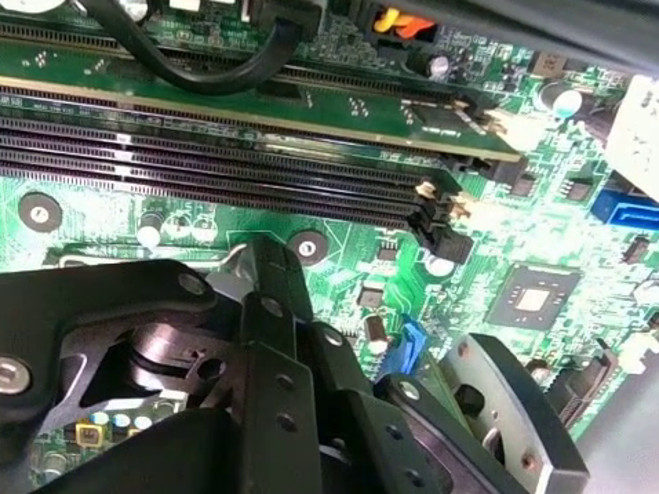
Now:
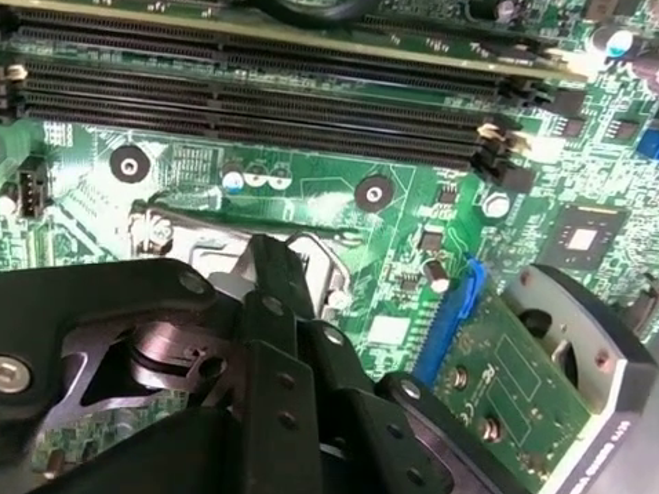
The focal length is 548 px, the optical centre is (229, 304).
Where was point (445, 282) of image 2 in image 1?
[384, 343]
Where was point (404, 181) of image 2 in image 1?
[340, 236]
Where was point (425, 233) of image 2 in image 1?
[364, 289]
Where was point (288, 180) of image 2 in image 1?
[213, 231]
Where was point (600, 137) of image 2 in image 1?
[551, 196]
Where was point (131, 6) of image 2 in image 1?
[1, 63]
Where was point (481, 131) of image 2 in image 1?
[420, 190]
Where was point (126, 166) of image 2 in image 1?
[36, 214]
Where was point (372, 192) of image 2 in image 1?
[306, 246]
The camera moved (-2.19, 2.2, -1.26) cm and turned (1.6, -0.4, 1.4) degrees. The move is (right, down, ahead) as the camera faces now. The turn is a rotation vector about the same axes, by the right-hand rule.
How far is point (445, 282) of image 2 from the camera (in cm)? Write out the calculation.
In image 1: (384, 343)
Lens distortion: small
Without the rotation = (384, 343) rotated by (-1.6, 0.4, -1.4) degrees = (390, 355)
Disparity in y = 355 − 282 = 73 px
Pixels from centre = 355 − 304 = 51 px
Depth = (focal length × move down − pixels from centre × move ahead) / disparity = (548 × 2.2 − 51 × (-1.26)) / 73 = (1205.6 − (-64.26)) / 73 = 1269.86 / 73 = 17.4 cm
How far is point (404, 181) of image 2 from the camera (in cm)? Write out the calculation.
In image 1: (340, 236)
Lens distortion: small
Without the rotation = (340, 236) rotated by (-1.6, 0.4, -1.4) degrees = (342, 249)
Disparity in y = 249 − 181 = 68 px
Pixels from centre = 249 − 304 = -55 px
Depth = (focal length × move down − pixels from centre × move ahead) / disparity = (548 × 2.2 − (-55) × (-1.26)) / 68 = (1205.6 − 69.3) / 68 = 1136.3 / 68 = 16.7 cm
